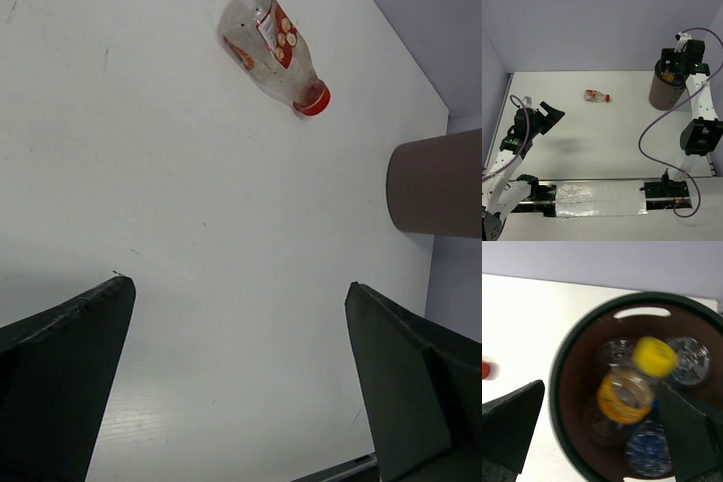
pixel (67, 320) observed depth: 0.102 m
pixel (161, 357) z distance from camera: 0.350 m
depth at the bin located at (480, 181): 0.534 m
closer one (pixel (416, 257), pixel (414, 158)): Pixel (414, 158)
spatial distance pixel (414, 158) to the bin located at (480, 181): 0.112 m
